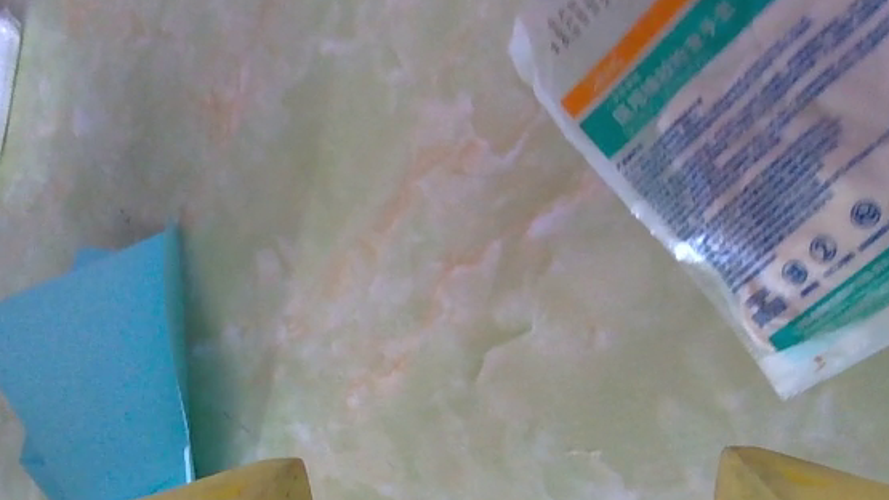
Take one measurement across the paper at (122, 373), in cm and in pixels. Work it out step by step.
Physical span ≈ 7.6 cm
Opposite edges: (10, 401), (183, 359)
Span in the image = √((183 − 10)² + (401 − 359)²) = 178 px
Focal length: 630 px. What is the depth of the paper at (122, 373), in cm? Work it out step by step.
Distance from the camera = focal length × physical span / span in the image = 630 × 7.6 / 178 = 26.9 cm
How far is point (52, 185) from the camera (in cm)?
34.2
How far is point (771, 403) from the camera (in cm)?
15.2
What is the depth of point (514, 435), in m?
0.19
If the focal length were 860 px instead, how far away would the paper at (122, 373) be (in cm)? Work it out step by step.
Distance from the camera = focal length × physical span / span in the image = 860 × 7.6 / 178 = 36.7 cm
